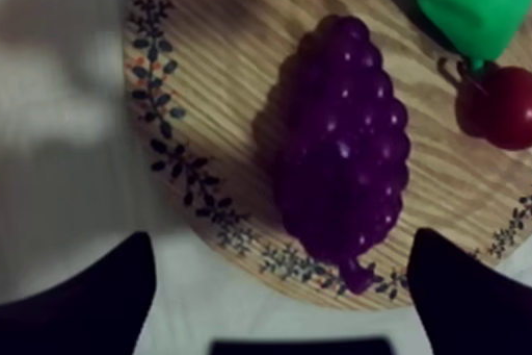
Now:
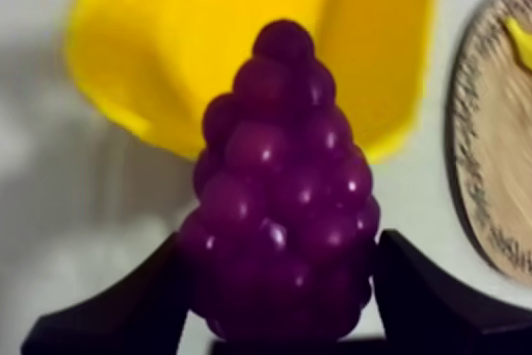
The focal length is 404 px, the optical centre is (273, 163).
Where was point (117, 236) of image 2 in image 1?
out of view
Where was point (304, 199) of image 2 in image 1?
moved
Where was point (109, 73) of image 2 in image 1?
out of view
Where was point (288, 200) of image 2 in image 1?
moved
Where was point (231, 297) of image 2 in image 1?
moved
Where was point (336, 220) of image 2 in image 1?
moved
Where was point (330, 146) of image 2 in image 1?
moved
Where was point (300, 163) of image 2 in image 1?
moved
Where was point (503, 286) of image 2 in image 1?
[342, 312]
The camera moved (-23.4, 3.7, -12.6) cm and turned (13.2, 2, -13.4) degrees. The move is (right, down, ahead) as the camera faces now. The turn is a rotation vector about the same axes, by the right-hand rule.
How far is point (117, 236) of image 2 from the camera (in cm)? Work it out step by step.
In image 1: out of view, so can't triangulate
Estimated depth ~ 30.0 cm
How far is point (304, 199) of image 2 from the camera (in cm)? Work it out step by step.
In image 1: it moved, so can't triangulate
Estimated depth ~ 11.0 cm
